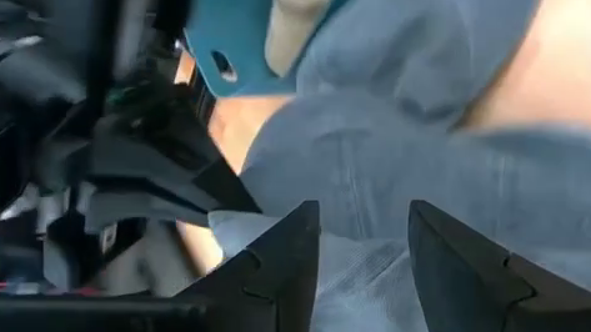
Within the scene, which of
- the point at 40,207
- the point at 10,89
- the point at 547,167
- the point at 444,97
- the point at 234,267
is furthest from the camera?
the point at 444,97

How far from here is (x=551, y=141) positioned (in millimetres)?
251

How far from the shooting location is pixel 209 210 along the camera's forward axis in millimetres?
197

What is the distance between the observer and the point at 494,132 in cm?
27.4

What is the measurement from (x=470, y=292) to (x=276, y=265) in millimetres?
34

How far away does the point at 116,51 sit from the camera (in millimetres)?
183

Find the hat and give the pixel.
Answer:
(427,167)

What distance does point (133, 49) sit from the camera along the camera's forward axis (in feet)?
0.616

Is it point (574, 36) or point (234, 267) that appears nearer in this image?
point (234, 267)

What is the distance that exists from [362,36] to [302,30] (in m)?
0.139

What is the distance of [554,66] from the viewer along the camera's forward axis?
11.09 inches

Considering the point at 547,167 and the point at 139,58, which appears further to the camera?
the point at 547,167

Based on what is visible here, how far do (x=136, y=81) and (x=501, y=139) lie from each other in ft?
0.762

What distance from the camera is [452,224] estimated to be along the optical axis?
0.086 meters

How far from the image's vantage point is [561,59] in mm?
278

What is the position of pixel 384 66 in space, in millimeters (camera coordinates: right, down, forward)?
(73, -82, 324)

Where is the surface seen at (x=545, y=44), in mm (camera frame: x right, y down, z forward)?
(190, -92, 287)
